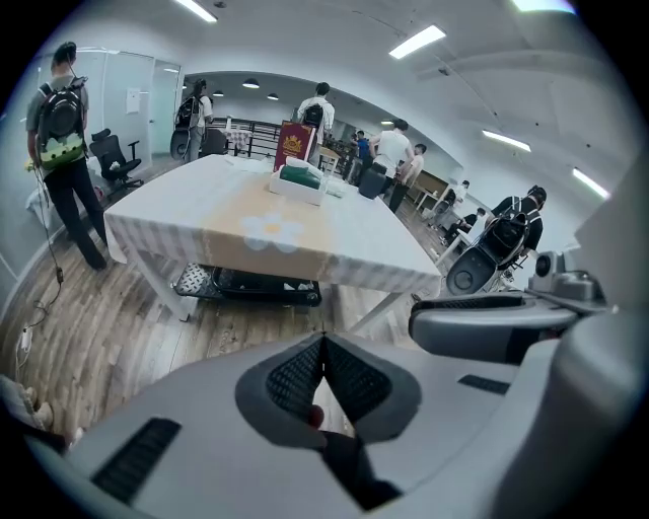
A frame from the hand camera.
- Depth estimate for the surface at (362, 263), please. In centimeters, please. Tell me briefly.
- Approximately 43.3 centimeters.
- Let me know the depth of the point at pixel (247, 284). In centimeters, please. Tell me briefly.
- The point at pixel (247, 284) sits about 86.7 centimeters away.
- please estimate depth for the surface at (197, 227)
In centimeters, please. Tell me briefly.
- Estimated at 30.6 centimeters.
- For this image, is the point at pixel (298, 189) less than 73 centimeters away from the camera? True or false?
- True.
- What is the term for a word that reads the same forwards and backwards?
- A palindrome
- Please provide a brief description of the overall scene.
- The photo shows a bright indoor workspace with a wood-look floor, in which several people are standing or working, some of them wearing backpack-like equipment. A table covered with a patterned cloth stands in the middle, and part of a grey gripper fills the foreground.
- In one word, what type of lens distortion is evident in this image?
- Fisheye
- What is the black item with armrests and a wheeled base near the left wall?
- An office chair
